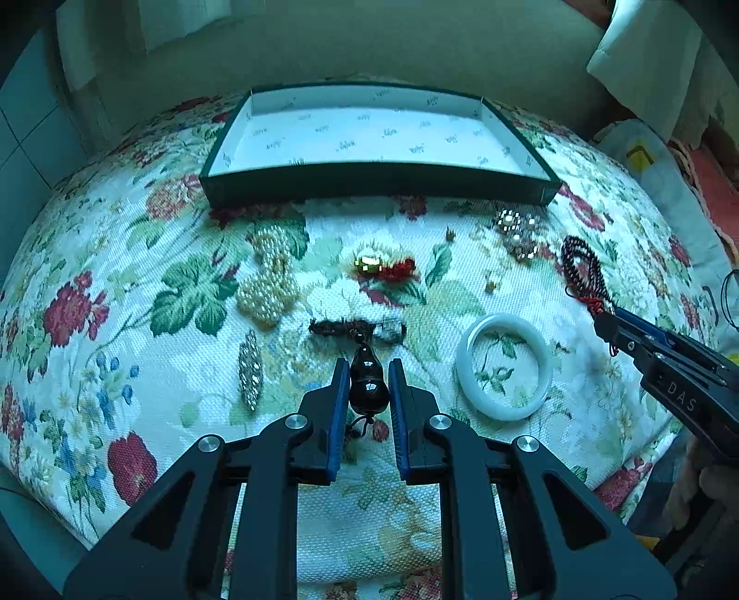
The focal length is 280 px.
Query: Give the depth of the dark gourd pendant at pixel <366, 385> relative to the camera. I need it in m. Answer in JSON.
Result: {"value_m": 0.114}
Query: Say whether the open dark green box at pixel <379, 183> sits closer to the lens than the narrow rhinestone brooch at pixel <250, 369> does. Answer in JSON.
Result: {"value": false}
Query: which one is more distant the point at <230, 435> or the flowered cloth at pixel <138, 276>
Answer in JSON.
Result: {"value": "flowered cloth at pixel <138, 276>"}
